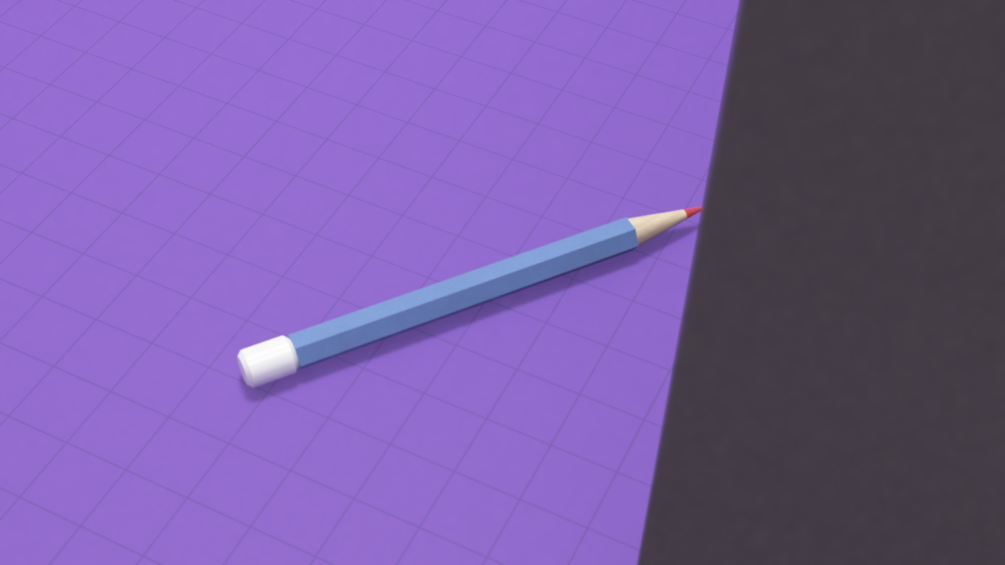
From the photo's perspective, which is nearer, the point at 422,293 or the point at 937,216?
the point at 937,216

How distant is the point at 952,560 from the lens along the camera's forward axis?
180mm

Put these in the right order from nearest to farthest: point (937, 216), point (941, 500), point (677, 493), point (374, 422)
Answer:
point (937, 216) → point (941, 500) → point (677, 493) → point (374, 422)

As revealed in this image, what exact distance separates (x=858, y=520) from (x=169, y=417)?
0.513ft

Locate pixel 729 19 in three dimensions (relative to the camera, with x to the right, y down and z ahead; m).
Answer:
(0.062, -0.072, 0.382)

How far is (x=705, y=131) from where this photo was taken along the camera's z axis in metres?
0.351

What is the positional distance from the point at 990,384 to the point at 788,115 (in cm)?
4.1

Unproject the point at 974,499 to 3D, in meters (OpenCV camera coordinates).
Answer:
(0.058, 0.026, 0.170)

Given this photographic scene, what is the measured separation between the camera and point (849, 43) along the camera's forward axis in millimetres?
133

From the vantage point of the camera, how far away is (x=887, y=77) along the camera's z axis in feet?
0.439

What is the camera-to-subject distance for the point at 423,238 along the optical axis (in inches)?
12.75

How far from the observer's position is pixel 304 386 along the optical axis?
0.294 m

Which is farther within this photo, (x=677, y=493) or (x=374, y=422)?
(x=374, y=422)

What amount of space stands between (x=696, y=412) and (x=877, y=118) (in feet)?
0.184

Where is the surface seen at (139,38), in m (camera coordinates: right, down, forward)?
(-0.096, -0.065, 0.371)

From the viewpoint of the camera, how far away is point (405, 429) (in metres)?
0.288

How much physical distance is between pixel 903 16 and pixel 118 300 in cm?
22.0

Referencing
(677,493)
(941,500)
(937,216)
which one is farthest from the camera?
(677,493)

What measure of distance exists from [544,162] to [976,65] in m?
0.216

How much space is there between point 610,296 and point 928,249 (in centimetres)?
16.8

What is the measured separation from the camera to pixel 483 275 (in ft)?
1.005

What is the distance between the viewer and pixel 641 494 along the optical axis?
0.913 feet

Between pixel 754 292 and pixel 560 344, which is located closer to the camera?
pixel 754 292
